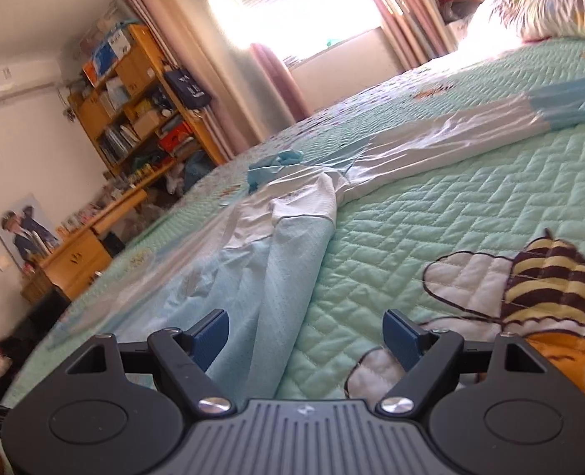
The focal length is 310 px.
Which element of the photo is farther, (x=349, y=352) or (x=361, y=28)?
(x=361, y=28)

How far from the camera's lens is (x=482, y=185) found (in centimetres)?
19.3

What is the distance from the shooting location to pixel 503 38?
2.443 feet

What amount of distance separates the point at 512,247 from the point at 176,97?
95.34 inches

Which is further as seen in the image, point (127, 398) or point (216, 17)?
point (216, 17)

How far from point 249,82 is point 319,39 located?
0.707 metres

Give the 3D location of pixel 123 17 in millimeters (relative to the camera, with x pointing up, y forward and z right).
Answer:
(1991, 1974, -1563)

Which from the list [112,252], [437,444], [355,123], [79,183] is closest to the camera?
[437,444]

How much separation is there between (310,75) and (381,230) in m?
2.350

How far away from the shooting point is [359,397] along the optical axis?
0.383 feet

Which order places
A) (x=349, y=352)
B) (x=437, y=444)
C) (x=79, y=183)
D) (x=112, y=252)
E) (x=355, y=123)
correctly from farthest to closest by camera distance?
(x=79, y=183)
(x=112, y=252)
(x=355, y=123)
(x=349, y=352)
(x=437, y=444)

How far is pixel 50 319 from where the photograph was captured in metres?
1.167

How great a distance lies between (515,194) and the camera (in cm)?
16.1

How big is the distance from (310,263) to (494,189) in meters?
0.143

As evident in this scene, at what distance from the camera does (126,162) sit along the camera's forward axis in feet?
7.675

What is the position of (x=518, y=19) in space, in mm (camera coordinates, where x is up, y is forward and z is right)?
(693, 591, 697)

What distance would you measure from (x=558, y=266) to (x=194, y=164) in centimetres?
244.6

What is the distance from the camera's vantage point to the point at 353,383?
0.409 ft

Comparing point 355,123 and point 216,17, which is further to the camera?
point 216,17

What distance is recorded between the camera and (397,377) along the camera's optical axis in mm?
115

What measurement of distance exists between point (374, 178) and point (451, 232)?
0.139 meters

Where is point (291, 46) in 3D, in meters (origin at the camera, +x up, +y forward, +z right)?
(1.603, 2.259, -0.027)

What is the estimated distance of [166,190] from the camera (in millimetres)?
2376
